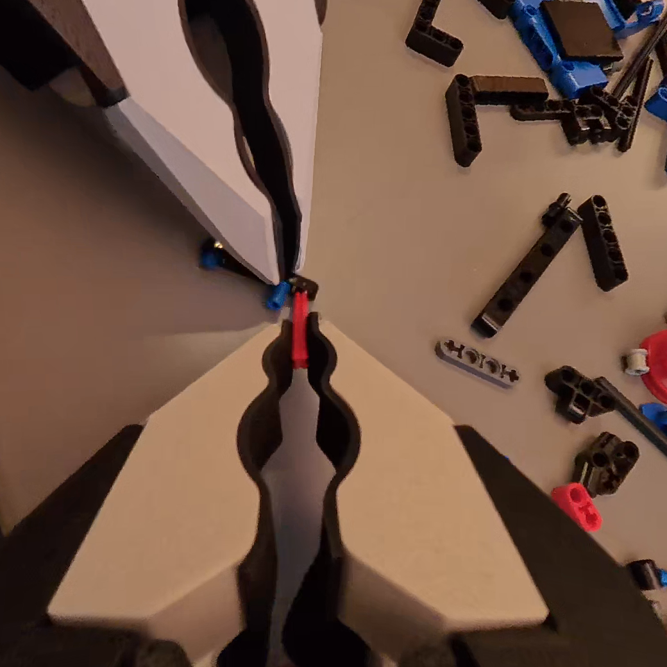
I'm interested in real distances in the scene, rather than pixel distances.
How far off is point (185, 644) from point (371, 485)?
1.38 inches

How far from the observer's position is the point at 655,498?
0.18m

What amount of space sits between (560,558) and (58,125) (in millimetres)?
186

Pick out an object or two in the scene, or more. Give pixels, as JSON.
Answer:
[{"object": "thin red axle", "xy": [300, 332]}]

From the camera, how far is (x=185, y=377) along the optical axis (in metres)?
0.15

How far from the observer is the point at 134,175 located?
0.563ft

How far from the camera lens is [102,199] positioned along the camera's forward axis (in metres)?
0.17

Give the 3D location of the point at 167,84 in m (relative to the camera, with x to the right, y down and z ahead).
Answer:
(-0.038, -0.056, 0.120)

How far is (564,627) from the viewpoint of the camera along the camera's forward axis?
6.2cm

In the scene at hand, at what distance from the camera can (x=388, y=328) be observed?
0.584 feet

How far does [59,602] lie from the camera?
0.197 feet

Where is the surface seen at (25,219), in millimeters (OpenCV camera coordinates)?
(-94, -34, 155)

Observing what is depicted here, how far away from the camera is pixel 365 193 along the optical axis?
0.647 ft

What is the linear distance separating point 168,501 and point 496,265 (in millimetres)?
161
